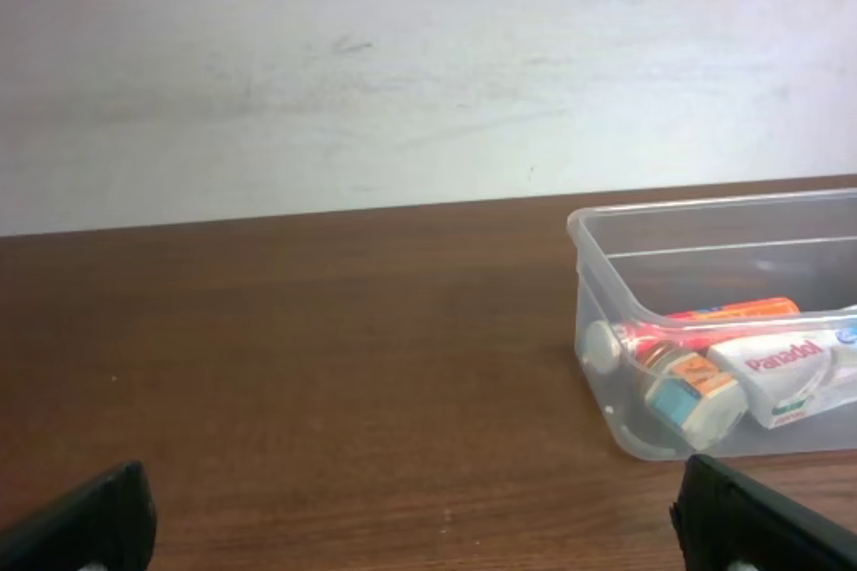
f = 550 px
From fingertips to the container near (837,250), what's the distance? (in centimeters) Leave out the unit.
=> 38.9
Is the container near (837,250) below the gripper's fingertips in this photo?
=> no
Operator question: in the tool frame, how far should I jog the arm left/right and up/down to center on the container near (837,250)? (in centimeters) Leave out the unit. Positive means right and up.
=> (27.8, -5.8)
